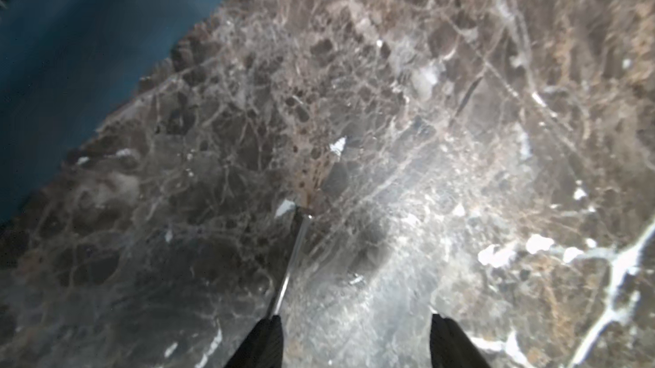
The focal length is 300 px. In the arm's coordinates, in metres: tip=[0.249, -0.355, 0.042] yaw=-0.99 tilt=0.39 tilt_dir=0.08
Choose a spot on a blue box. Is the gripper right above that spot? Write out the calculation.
Blue box: pixel (54, 42)
Going straight down, the gripper lands at: (346, 289)
Error right in the image ≈ -0.085 m
Error up in the image ≈ 0.085 m
Image right, in the arm's axes = (cos(yaw), sin(yaw)) = (cos(-0.99), sin(-0.99)) = (0.549, -0.836)
Image up, in the arm's axes = (-sin(yaw), cos(yaw)) = (0.836, 0.549)
Move = error right × image right + error up × image up = -0.085 × (0.549, -0.836) + 0.085 × (0.836, 0.549) = (0.024, 0.118) m
Target = tip + move = (0.249, -0.355) + (0.024, 0.118) = (0.273, -0.237) m
Length of the move = √(0.024² + 0.118²) = 0.120 m
Lined up (within 0.02 m)? 0.120 ≥ 0.02, so no
